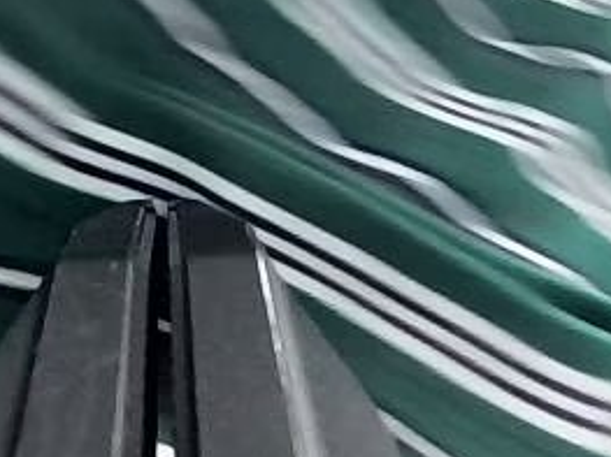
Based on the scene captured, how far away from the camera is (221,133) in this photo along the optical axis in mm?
109

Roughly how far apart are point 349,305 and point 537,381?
0.125 feet

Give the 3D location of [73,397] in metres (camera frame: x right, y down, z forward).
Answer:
(-0.020, 0.015, 0.060)

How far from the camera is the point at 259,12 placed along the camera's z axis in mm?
110

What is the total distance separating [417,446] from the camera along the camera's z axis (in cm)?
11.6

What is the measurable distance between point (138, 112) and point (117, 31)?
0.012 metres

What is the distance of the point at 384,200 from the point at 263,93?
0.027m

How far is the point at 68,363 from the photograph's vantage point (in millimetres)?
63

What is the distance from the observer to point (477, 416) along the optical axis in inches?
4.83

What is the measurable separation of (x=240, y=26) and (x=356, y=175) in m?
0.031

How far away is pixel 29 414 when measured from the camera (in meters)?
0.059

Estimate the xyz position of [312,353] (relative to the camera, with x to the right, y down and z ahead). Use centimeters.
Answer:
(0.0, 1.2, 6.8)

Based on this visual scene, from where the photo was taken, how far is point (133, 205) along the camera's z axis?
0.088 metres

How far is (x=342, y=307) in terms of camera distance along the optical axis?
4.50 inches

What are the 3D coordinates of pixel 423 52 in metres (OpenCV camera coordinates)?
(0.021, -0.032, 0.130)

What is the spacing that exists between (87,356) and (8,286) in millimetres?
34

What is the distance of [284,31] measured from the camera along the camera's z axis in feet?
0.370
